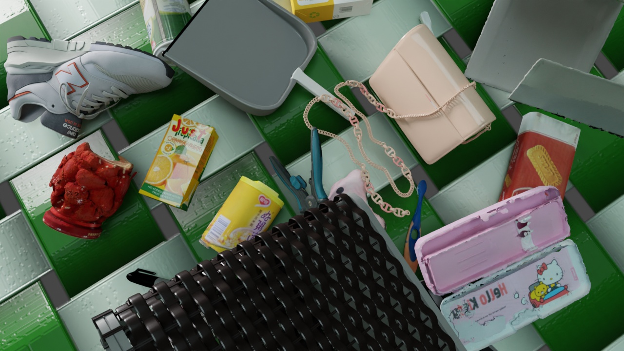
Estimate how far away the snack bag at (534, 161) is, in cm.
61.1
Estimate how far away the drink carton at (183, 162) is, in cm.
61.0
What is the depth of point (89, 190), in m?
0.529
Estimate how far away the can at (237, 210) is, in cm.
58.3
